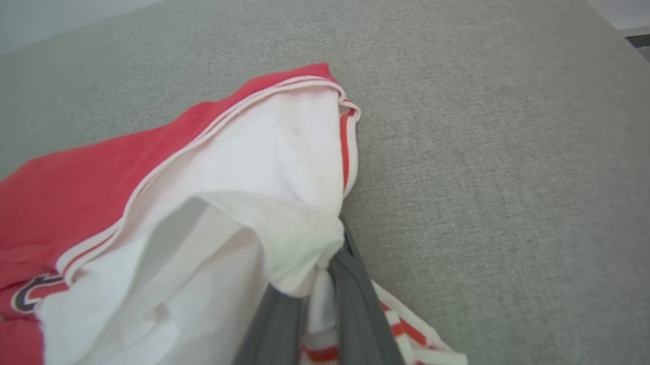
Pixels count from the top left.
### Do you think the point at (495,67) or the point at (452,213) is closer to the camera?
the point at (452,213)

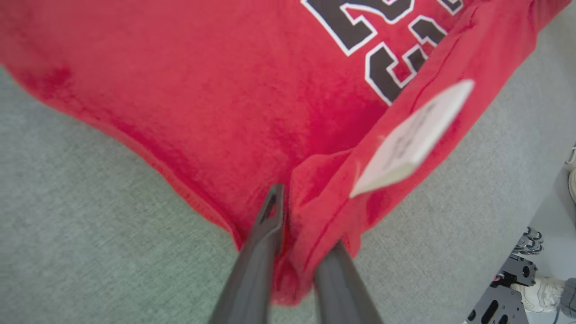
### Do you think the point at (462,270) or the point at (62,56) is closer to the camera?
the point at (62,56)

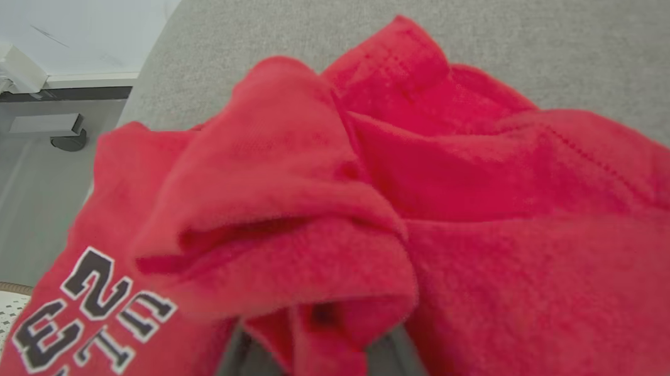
### Do you think the point at (17,246) or the point at (12,151) is closer to the camera?
the point at (17,246)

